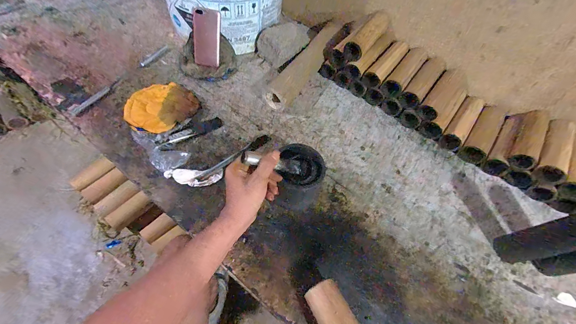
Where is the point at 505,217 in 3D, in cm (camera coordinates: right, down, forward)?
(49.4, 12.7, 56.4)

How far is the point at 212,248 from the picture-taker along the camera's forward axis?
1.198 feet

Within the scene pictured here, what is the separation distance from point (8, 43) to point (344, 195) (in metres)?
0.972

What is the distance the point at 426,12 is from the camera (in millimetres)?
641

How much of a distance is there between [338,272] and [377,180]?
233 millimetres

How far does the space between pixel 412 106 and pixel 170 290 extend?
0.647 metres

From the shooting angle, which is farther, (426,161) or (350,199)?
(426,161)

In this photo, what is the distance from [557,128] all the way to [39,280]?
1.648 m

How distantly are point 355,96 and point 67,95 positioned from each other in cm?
74.2

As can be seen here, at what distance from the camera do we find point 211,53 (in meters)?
0.689

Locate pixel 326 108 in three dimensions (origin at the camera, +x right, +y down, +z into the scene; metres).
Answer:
(0.108, -0.147, 0.686)

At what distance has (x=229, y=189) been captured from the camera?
0.384 m

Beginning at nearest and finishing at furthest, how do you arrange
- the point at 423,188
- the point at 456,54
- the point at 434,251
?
the point at 434,251, the point at 423,188, the point at 456,54

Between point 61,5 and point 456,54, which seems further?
point 61,5

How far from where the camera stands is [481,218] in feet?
1.828

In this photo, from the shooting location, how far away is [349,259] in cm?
48.7

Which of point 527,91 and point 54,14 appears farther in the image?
point 54,14

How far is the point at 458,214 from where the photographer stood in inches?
21.97

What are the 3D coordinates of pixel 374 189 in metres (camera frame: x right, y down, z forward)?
(0.198, 0.064, 0.570)

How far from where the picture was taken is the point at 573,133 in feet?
1.898

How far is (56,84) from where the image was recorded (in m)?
0.608

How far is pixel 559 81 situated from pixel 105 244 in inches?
56.50

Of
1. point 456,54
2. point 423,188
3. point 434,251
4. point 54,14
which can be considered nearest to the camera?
point 434,251
